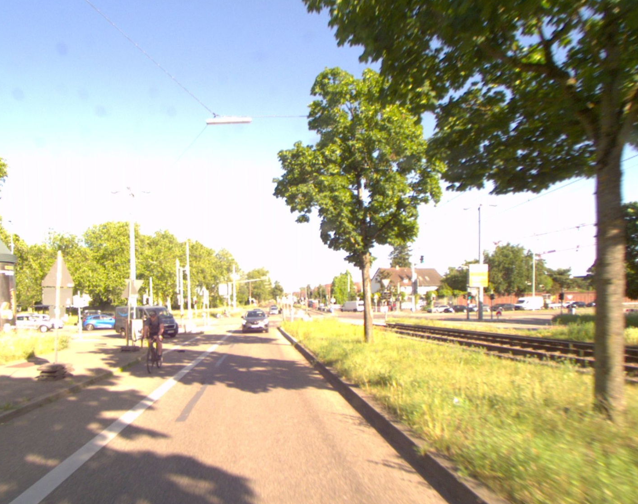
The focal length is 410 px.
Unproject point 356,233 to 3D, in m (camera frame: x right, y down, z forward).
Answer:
(1.16, -0.60, 15.71)

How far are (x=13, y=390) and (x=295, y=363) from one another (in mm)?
7515

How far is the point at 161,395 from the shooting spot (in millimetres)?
7609

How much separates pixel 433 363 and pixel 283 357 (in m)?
5.34

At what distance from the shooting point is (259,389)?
8184 mm

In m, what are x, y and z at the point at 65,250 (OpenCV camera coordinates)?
(-39.36, -0.75, 58.27)

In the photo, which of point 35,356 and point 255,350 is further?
point 255,350

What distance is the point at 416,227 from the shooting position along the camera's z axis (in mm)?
14993

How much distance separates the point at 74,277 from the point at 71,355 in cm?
5007

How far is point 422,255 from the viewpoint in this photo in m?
46.1

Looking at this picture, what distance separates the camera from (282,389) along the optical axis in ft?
27.2

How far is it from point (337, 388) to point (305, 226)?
685 centimetres

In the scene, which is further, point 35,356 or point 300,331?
point 300,331

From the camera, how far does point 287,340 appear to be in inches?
825

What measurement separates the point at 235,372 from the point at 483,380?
5772mm

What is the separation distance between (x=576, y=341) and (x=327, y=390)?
539 inches

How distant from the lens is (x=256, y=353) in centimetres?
1514

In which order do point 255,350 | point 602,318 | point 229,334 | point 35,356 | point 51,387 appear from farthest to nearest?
point 229,334 → point 255,350 → point 35,356 → point 51,387 → point 602,318

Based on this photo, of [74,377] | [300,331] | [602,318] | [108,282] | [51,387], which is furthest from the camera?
[108,282]

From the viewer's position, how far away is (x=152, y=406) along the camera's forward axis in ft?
22.0

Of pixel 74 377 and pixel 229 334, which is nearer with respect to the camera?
pixel 74 377

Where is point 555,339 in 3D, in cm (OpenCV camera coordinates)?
(946, 376, 1895)

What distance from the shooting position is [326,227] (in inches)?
692
